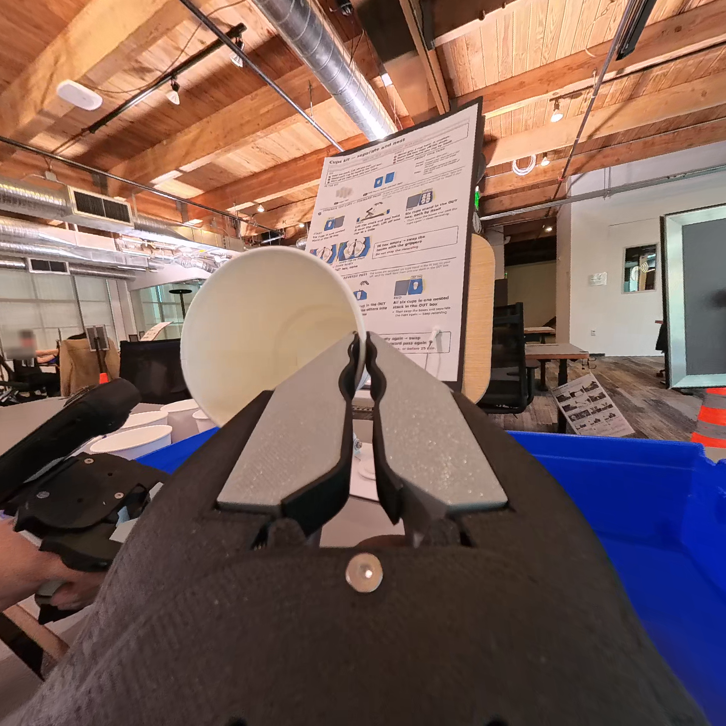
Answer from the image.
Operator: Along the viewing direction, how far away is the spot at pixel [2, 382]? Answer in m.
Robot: It's 4.105 metres away.
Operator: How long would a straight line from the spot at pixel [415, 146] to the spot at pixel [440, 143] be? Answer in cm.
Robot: They're about 4.4 centimetres apart.
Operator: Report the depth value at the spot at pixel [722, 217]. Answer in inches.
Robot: Maybe 19.8 inches.
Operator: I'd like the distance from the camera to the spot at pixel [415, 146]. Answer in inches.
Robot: The depth is 19.6 inches.
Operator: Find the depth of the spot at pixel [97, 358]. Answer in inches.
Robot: That's 144.8 inches.
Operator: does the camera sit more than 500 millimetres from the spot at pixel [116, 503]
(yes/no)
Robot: No.
